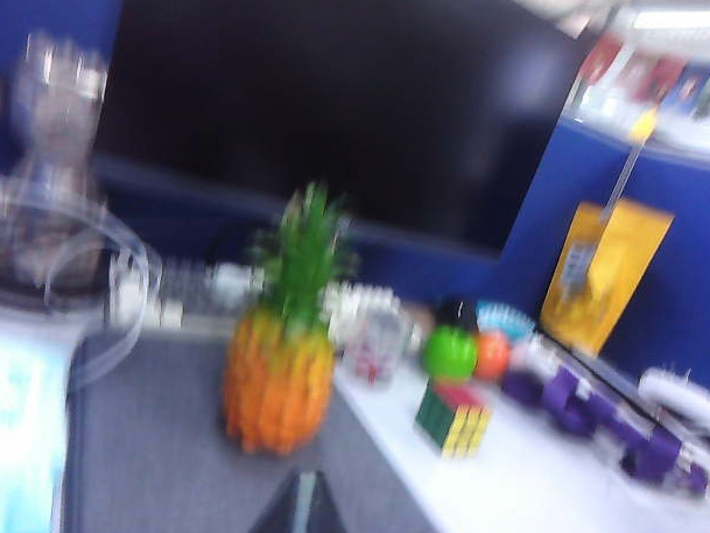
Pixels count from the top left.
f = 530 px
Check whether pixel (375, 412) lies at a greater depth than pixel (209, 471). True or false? true
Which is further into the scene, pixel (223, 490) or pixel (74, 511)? pixel (223, 490)
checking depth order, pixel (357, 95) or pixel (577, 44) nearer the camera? pixel (357, 95)
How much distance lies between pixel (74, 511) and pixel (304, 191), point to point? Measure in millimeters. 441 mm
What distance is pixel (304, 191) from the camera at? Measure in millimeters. 688 mm
